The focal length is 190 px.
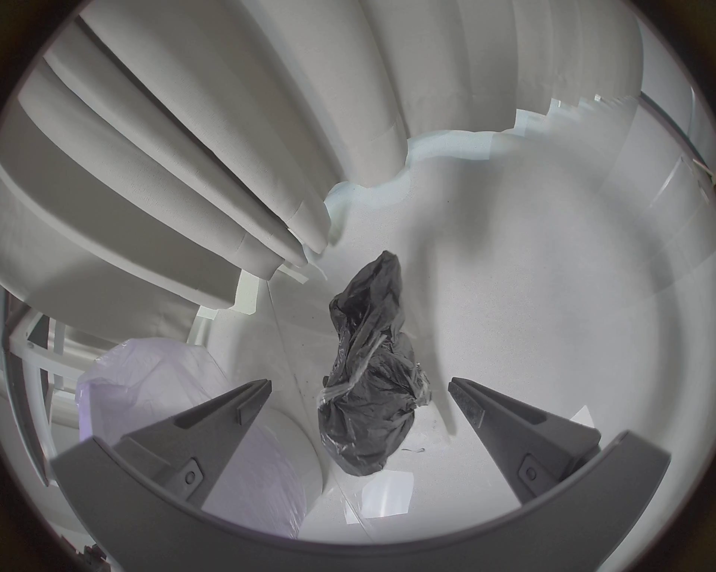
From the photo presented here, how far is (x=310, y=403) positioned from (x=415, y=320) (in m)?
0.184

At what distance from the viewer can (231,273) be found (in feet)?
1.074

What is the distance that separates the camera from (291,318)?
0.298 m

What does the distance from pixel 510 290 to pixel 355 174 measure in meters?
0.284

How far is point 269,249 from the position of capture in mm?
275

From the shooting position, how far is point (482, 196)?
0.255 m

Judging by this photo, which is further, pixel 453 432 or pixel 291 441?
pixel 291 441

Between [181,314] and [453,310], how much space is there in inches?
21.07

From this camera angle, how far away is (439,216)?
0.888 feet

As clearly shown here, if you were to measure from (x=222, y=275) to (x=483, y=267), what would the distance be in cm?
41.9

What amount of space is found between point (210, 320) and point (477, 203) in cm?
58.7

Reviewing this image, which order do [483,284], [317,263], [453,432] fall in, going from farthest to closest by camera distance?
1. [317,263]
2. [483,284]
3. [453,432]

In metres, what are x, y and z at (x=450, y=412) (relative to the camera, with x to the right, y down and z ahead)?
(0.104, 0.141, 0.181)

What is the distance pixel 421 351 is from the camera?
218 millimetres

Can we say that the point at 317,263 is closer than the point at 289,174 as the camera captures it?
No

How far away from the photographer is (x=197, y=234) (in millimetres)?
196

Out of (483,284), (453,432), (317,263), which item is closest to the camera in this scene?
(453,432)

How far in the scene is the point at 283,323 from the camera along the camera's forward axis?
0.301 metres

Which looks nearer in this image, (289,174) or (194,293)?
(289,174)

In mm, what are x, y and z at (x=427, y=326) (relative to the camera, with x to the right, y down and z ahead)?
(85, 48, 225)

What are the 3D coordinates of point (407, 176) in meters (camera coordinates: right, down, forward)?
(0.091, -0.205, 0.323)

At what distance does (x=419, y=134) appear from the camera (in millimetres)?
310

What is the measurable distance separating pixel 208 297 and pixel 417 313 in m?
0.338
